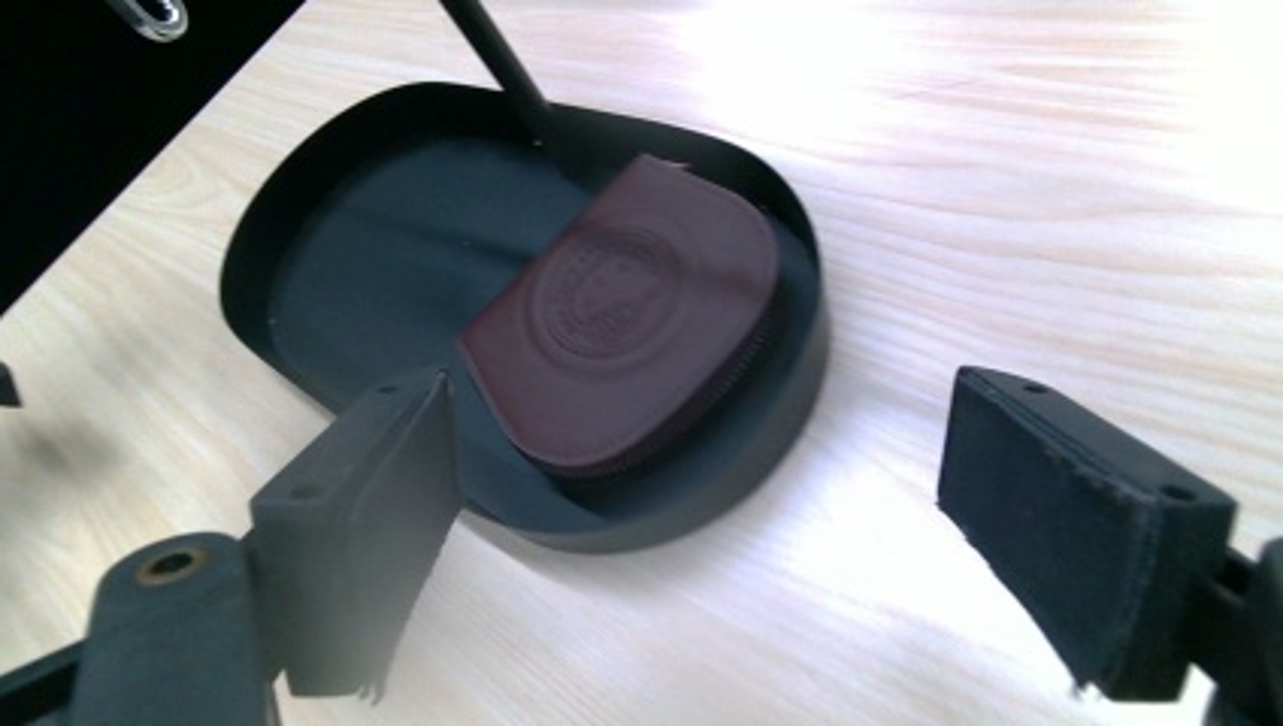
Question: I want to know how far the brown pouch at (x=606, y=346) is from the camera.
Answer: roughly 20.7 centimetres

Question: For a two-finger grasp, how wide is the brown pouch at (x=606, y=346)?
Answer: roughly 10.5 centimetres

